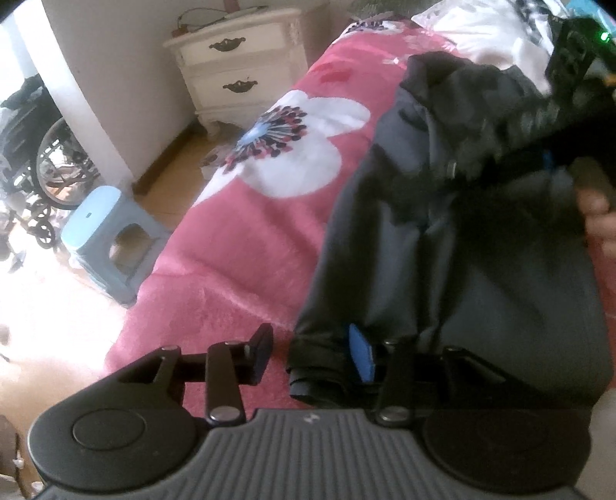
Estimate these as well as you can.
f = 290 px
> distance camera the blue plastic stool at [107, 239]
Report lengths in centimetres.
67.0 cm
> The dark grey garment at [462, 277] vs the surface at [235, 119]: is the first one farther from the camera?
no
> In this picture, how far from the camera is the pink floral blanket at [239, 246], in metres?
0.205 m
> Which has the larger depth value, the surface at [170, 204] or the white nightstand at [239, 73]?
the surface at [170, 204]
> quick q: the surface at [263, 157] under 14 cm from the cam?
no
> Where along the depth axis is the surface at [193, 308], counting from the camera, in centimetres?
18.4 cm
